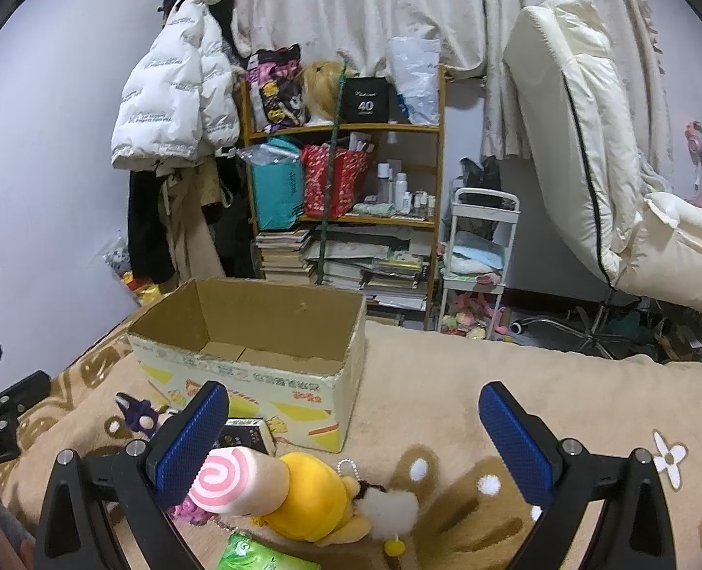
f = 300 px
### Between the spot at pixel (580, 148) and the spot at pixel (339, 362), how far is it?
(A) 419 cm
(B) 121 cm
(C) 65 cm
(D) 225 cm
C

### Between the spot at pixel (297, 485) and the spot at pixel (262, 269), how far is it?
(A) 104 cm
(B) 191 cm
A

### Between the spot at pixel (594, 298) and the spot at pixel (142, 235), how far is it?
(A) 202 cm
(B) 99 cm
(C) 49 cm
A

